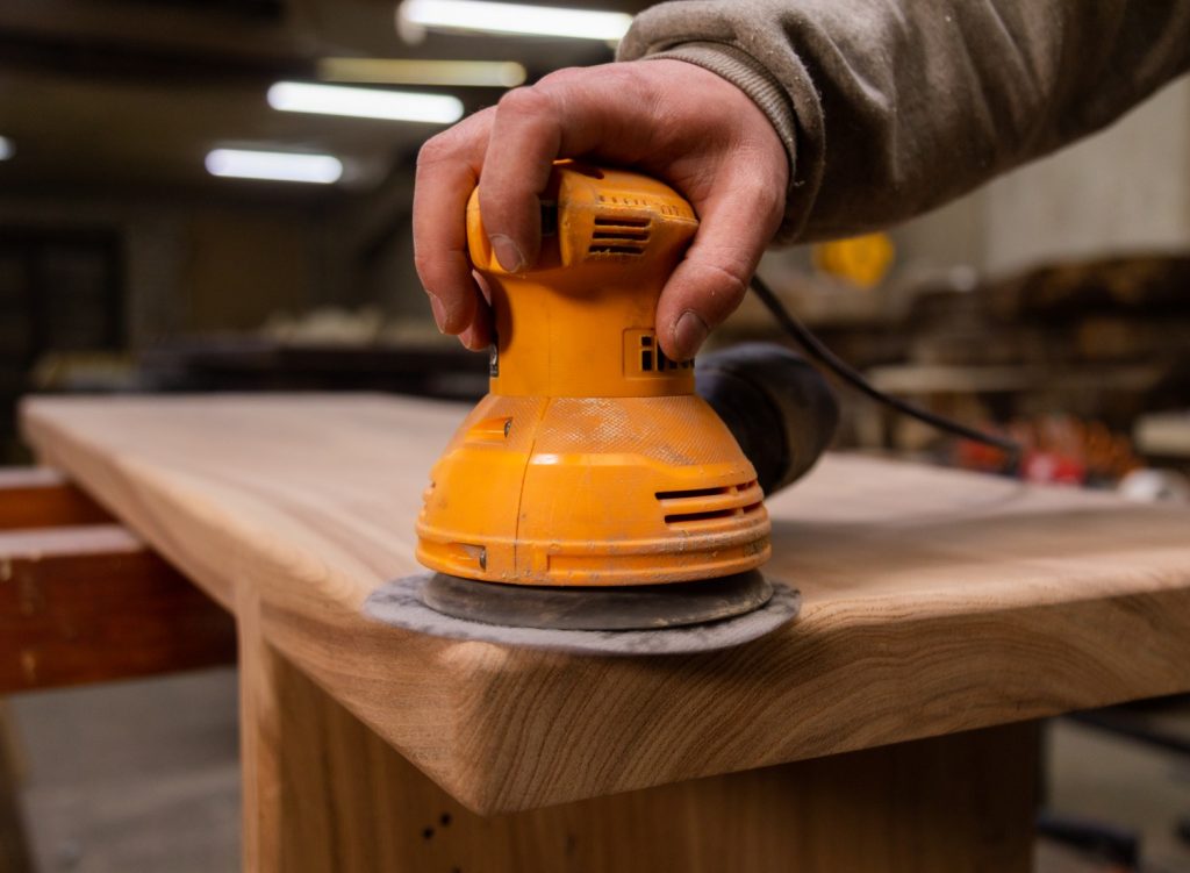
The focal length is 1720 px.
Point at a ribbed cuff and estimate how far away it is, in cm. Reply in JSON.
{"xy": [758, 94], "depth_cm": 61.5}
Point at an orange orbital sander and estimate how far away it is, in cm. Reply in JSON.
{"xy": [608, 451], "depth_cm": 57.2}
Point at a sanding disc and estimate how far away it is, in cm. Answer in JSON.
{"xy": [581, 641], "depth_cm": 54.8}
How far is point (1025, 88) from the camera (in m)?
0.721
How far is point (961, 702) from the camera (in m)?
0.627
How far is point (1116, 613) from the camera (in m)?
0.658
